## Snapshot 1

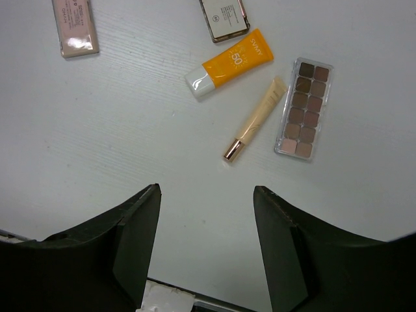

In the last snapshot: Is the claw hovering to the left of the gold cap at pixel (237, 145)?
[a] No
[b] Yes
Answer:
[b] Yes
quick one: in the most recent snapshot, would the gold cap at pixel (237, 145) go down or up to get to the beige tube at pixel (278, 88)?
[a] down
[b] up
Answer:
[b] up
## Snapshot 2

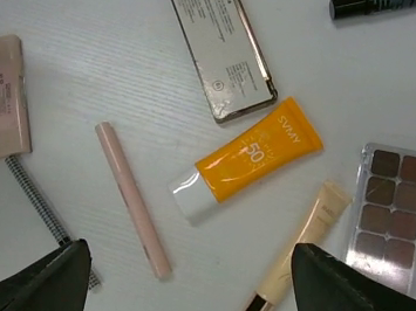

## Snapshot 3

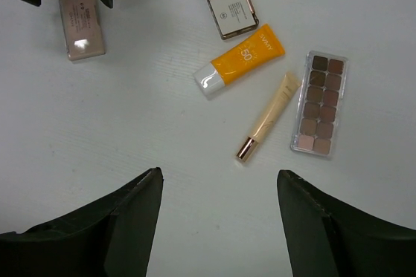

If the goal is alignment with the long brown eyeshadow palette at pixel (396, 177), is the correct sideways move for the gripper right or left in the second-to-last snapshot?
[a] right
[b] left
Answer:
[a] right
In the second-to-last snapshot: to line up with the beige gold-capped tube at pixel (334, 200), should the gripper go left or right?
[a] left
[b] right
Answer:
[b] right
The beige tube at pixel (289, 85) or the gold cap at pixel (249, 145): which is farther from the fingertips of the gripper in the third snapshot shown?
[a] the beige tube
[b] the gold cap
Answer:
[a] the beige tube
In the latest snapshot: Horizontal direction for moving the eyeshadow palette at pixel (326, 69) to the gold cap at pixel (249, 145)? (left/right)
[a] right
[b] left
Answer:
[b] left
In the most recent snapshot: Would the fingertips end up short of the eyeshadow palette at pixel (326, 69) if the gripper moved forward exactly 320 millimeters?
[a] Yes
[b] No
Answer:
[b] No
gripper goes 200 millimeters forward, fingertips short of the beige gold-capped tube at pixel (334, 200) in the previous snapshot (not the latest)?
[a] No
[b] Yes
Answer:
[a] No
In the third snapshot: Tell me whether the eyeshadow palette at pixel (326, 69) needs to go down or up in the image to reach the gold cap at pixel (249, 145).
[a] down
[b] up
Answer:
[a] down
